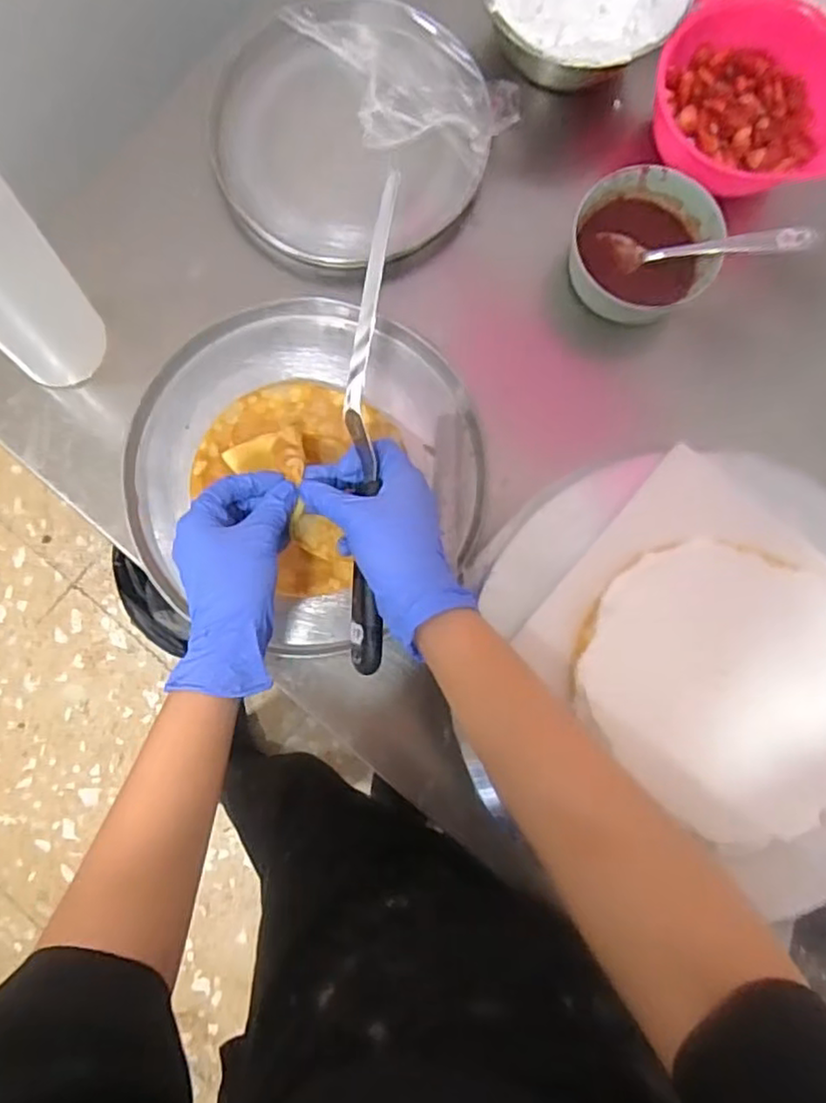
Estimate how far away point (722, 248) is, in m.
0.53
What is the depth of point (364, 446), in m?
0.42
